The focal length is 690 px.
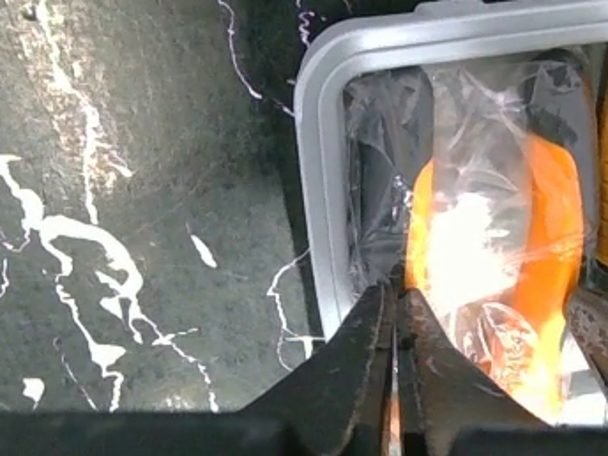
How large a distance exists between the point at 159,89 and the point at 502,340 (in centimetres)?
9.9

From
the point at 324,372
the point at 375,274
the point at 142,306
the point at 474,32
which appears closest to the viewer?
the point at 324,372

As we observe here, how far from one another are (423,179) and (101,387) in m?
0.11

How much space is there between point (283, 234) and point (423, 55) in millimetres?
63

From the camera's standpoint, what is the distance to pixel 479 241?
152 millimetres

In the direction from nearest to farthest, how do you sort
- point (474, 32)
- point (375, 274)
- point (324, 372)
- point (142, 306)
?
point (324, 372)
point (474, 32)
point (375, 274)
point (142, 306)

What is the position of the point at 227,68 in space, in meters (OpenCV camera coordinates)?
(-0.016, -0.034, 0.150)

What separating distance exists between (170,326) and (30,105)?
6.5 cm

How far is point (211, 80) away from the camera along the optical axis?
15.1cm

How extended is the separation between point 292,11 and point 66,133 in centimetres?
5.5

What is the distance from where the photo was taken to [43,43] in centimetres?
14.4

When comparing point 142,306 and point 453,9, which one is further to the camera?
point 142,306

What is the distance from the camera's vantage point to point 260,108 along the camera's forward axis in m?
0.15

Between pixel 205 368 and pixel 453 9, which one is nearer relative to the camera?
pixel 453 9

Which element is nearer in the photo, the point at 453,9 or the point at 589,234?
the point at 453,9

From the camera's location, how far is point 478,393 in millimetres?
85

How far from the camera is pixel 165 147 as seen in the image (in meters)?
0.16

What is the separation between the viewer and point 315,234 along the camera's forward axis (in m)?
0.15

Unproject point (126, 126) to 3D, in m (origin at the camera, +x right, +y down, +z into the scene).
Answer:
(-0.038, -0.022, 0.155)

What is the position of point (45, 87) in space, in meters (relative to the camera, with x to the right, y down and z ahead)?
(-0.052, -0.029, 0.149)

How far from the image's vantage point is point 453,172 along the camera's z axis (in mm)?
142

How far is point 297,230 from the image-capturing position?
0.567 ft

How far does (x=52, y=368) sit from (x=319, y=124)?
0.10 metres
